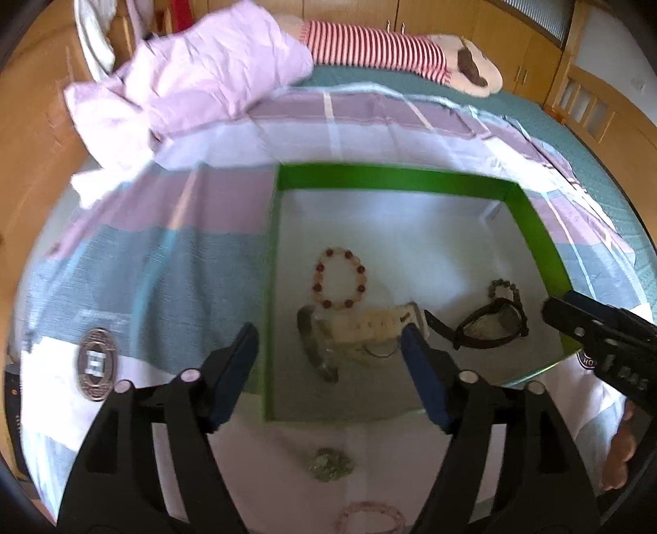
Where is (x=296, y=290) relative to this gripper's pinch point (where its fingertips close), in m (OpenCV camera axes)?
(-0.028, -0.010, 0.091)

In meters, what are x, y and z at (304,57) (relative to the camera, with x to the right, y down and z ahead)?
(-0.056, -0.477, 0.447)

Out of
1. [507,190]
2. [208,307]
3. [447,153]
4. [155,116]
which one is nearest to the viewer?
[208,307]

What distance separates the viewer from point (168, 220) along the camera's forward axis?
25.9 cm

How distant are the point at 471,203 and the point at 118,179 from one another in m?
0.481

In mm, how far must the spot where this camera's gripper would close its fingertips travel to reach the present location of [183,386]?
81

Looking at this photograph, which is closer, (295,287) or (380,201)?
(295,287)

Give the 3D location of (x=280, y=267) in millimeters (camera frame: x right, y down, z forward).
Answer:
(-45, 5, 233)

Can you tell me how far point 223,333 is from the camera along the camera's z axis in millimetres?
197

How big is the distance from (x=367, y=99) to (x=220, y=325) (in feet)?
1.666

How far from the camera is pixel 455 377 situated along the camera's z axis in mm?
71

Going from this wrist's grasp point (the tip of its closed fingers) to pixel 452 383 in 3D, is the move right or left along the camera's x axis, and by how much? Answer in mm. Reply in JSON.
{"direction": "right", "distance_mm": 42}

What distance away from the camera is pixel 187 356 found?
180 mm

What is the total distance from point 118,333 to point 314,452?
217 mm

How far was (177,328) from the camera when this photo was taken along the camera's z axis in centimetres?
19.2

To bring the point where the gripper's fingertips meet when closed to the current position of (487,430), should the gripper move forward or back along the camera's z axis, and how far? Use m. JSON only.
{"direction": "back", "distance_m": 0.084}

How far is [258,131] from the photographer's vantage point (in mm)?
371

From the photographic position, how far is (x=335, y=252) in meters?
0.244

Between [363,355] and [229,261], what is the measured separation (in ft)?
0.496

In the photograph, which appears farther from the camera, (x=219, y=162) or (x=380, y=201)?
(x=219, y=162)

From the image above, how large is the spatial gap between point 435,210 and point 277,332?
0.687ft

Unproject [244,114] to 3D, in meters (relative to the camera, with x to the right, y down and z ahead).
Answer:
(-0.161, -0.283, 0.410)

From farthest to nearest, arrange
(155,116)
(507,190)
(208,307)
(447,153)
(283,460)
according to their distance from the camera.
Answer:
(447,153), (155,116), (507,190), (208,307), (283,460)

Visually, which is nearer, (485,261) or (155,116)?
(485,261)

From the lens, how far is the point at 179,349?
0.600ft

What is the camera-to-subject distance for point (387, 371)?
187mm

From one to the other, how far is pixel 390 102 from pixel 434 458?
0.598 m
